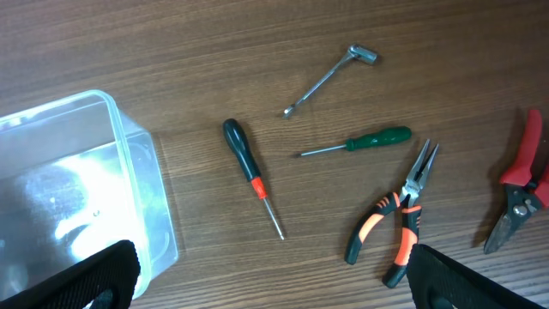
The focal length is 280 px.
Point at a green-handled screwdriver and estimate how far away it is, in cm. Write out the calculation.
Position in the image: (391, 136)
Edge pixels: (297, 154), (410, 132)
Size in the image = sqrt((410 - 297)^2 + (154 - 132)^2) = 115 px
Real size ≈ 12.8 cm
Distance = focal length * real size / size in the image = 280 * 12.8 / 115 = 31.2 cm
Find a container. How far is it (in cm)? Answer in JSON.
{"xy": [82, 193], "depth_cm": 33.2}
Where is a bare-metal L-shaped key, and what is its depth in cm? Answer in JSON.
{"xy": [357, 52], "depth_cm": 33.7}
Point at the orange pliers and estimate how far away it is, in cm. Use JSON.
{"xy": [393, 201], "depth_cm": 29.6}
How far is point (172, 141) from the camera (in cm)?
33.9
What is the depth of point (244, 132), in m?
0.336
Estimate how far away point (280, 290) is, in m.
0.300
